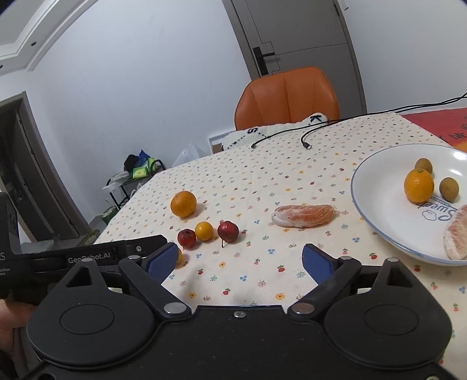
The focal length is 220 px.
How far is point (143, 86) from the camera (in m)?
1.632
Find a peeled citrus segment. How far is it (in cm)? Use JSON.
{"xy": [303, 215], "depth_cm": 22.9}
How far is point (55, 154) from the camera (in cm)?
204.0
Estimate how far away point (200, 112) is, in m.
1.728
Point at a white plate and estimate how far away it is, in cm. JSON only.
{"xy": [376, 186], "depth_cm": 22.0}
